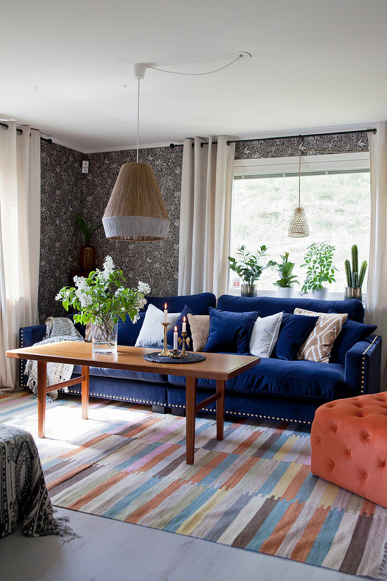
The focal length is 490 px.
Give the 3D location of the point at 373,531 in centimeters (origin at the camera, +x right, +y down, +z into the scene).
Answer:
(78, 105, 213)

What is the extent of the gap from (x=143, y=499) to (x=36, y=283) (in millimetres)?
3053

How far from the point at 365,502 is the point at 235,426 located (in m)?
1.34

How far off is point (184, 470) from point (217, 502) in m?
0.40

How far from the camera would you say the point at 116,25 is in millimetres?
2779

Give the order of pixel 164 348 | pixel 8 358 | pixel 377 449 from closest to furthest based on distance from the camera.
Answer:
pixel 377 449 → pixel 164 348 → pixel 8 358

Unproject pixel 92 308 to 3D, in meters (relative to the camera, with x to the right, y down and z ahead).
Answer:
(-0.66, 0.12, 3.20)

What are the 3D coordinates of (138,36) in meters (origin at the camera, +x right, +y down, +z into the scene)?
(-0.33, -1.51, 2.91)

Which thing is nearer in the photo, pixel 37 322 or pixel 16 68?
pixel 16 68

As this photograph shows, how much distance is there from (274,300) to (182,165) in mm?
1835

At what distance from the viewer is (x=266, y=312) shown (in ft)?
14.5

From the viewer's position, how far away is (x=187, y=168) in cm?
513

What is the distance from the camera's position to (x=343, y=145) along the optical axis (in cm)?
473

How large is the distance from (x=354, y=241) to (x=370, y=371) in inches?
73.1

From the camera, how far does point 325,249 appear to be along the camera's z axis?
191 inches

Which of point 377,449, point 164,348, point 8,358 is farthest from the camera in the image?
point 8,358

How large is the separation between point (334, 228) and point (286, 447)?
2485 millimetres

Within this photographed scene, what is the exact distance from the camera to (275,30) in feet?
9.18

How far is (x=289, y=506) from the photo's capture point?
2373 mm

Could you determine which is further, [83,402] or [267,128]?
[267,128]

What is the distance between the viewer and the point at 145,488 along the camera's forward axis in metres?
2.53

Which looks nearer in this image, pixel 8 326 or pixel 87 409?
pixel 87 409

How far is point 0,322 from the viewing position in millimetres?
4527
